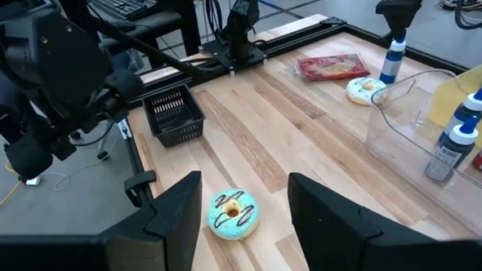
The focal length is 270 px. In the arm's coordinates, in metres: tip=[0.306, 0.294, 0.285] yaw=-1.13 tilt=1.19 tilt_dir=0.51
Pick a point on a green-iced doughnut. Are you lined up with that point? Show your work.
Green-iced doughnut: at (233, 214)
Spot straight below the gripper: below the picture
Gap right in the picture: about -0.041 m
Gap up in the picture: about 0.153 m
Picture right, in the arm's axes = (cos(yaw), sin(yaw)) = (cos(-1.13), sin(-1.13)) = (0.427, -0.904)
Picture up, in the arm's axes = (-sin(yaw), cos(yaw)) = (0.904, 0.427)
Move = gap right * picture right + gap up * picture up = -0.041 * (0.427, -0.904) + 0.153 * (0.904, 0.427) = (0.121, 0.102) m
New position = tip + move = (0.306, 0.294) + (0.121, 0.102) = (0.427, 0.396) m
Distance to move = sqrt(0.121^2 + 0.102^2) = 0.158 m
Lined up (within 0.02 m)? 0.158 >= 0.02, so no
